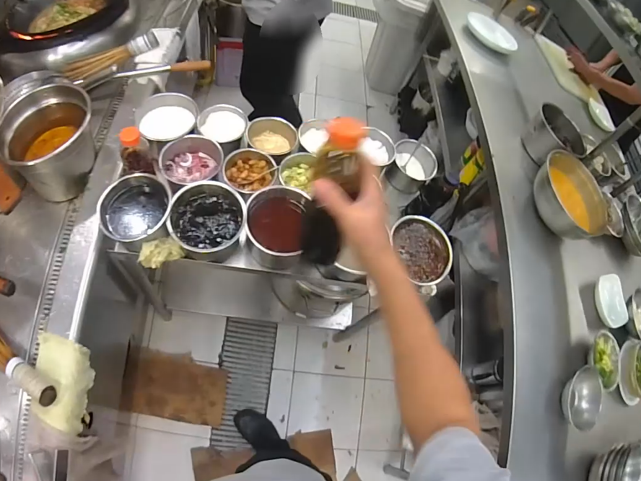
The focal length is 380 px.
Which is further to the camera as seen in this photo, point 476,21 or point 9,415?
point 476,21

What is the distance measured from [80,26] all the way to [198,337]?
130.6 cm

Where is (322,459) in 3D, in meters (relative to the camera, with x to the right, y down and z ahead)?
(0.035, 0.893, 1.381)

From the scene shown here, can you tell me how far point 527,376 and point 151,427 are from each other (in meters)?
1.330

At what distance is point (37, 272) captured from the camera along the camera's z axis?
0.699 metres

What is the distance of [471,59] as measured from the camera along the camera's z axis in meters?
1.273

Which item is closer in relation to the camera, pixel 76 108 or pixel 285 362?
pixel 76 108

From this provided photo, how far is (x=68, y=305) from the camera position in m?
0.639

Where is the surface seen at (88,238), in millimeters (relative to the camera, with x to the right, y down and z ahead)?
(-495, -17, 712)

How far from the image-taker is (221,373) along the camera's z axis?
4.696 ft

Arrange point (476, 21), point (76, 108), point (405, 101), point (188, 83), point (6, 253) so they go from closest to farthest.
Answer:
point (6, 253) → point (76, 108) → point (476, 21) → point (188, 83) → point (405, 101)

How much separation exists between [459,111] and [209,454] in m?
1.760

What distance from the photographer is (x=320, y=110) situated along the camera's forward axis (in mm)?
2223

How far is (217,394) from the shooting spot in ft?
4.557

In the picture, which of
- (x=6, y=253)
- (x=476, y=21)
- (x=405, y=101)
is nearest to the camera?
(x=6, y=253)

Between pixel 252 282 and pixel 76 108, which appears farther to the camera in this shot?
pixel 252 282

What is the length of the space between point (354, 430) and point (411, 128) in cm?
149.2

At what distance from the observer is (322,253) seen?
512 mm

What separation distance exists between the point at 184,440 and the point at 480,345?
1.145m

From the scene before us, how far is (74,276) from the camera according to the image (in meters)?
0.670

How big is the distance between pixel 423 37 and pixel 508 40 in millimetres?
607

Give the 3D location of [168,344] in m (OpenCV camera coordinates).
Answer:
(-0.616, 0.417, 1.416)

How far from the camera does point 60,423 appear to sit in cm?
53.5
